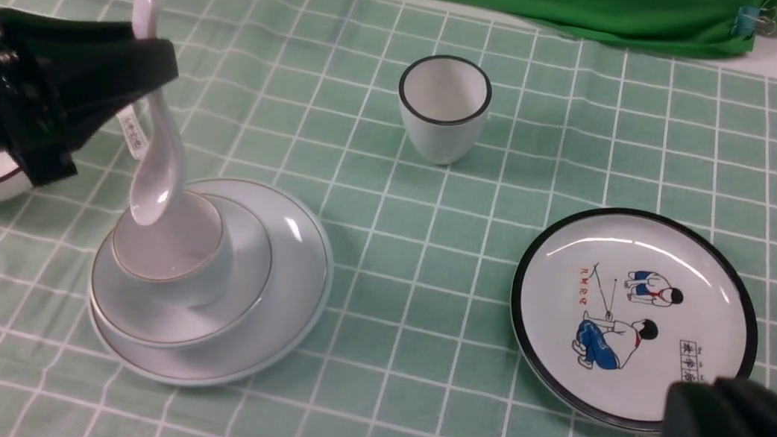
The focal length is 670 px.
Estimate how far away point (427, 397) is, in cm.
50.7
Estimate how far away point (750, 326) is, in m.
0.528
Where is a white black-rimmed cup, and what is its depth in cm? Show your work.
Position in the image: (444, 89)
Edges: (429, 159), (453, 56)
Apparent size = sqrt((453 - 429)^2 + (159 - 56)^2) = 106 px
Actual size: about 9.0 cm
Depth = focal length * actual size / apparent size = 670 * 9.0 / 106 = 56.9 cm
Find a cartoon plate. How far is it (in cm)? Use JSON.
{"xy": [634, 312], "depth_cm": 54.8}
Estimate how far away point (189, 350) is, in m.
0.486
